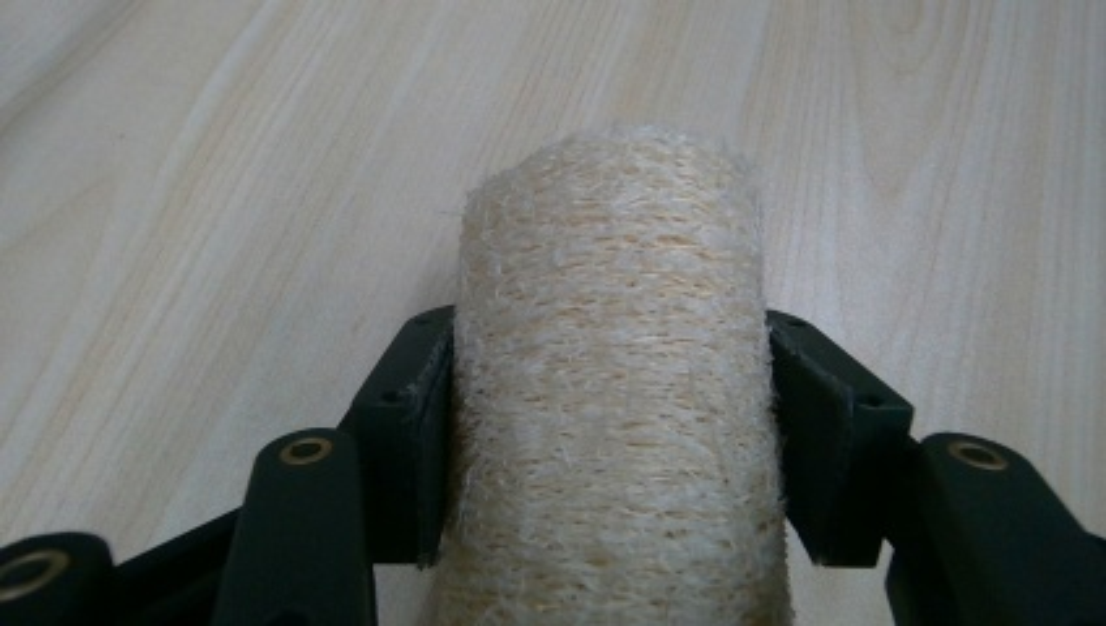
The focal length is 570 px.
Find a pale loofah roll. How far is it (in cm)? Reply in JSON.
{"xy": [616, 528], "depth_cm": 5.3}
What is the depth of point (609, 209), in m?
0.06
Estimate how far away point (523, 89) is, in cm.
13.7
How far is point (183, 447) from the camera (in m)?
0.11
